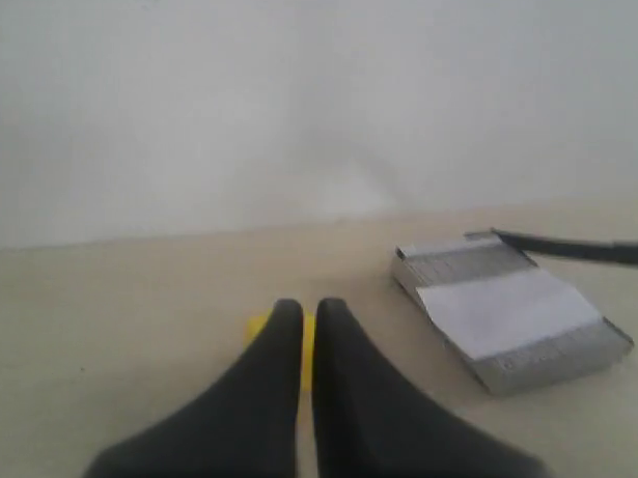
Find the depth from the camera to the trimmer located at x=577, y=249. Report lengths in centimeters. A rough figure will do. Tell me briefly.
The camera is 60 centimeters from the trimmer located at x=577, y=249.

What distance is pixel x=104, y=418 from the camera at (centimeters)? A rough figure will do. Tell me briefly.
It's roughly 46 centimeters from the lens.

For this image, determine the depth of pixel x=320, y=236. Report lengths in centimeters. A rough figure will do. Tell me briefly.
The depth is 76 centimeters.

